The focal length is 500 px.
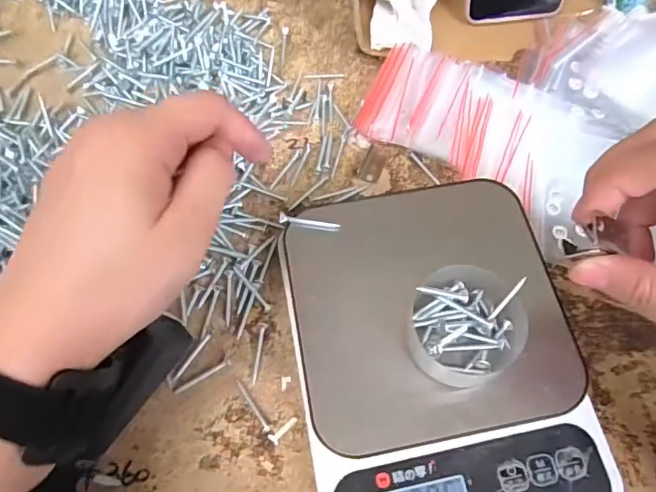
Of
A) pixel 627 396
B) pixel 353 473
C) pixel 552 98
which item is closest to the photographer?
pixel 353 473

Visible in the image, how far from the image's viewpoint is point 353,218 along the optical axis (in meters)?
0.291

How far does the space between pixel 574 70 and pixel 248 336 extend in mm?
305

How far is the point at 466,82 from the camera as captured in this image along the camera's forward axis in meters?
0.348

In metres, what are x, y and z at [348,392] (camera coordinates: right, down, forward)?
(0.010, 0.072, 0.246)

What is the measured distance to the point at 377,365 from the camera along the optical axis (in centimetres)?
25.4

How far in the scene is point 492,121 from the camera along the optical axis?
1.111 feet

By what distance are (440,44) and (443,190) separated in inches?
6.21

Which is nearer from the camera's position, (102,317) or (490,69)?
(102,317)

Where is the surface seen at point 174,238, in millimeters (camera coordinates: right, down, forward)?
(-57, -3, 192)

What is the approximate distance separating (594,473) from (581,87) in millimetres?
272

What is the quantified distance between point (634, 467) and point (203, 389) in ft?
0.774

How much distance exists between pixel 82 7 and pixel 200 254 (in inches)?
12.46

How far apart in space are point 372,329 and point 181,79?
0.231 meters

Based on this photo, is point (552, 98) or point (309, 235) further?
point (552, 98)

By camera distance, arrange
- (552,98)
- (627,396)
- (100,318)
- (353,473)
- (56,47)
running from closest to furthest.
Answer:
(100,318) < (353,473) < (627,396) < (552,98) < (56,47)

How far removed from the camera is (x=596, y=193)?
179 mm

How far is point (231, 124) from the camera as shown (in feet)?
0.745

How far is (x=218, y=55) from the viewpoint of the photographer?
382 millimetres

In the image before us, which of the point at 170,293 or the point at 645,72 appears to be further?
the point at 645,72

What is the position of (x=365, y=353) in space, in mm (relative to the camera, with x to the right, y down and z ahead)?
(19, 55, 256)

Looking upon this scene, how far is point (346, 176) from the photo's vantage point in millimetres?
346

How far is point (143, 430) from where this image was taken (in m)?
0.273
